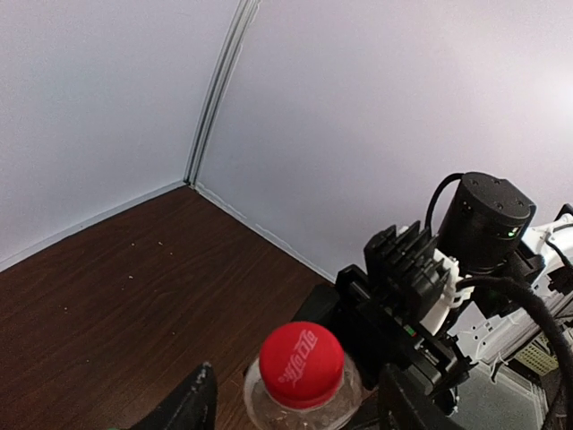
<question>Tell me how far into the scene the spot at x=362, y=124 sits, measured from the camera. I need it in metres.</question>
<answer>0.608 metres</answer>
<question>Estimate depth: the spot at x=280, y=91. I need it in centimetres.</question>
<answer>65.4 centimetres</answer>
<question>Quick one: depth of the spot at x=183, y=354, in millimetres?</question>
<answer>419 millimetres</answer>
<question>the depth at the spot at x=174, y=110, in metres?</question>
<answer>0.627 metres</answer>
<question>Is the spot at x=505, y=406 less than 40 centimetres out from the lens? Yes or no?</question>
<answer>no</answer>
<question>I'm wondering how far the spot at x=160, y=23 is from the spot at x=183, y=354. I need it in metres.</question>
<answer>0.585 metres</answer>
